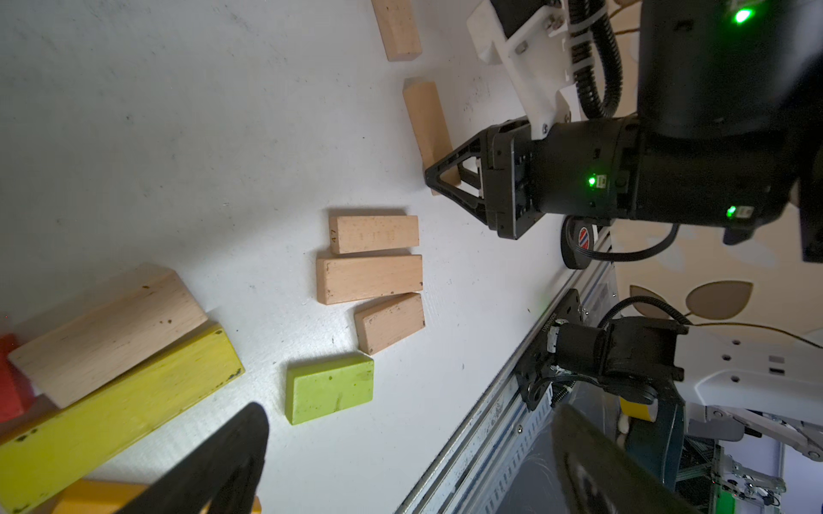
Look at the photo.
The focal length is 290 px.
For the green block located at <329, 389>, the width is 3 centimetres.
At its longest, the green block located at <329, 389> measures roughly 6 centimetres.
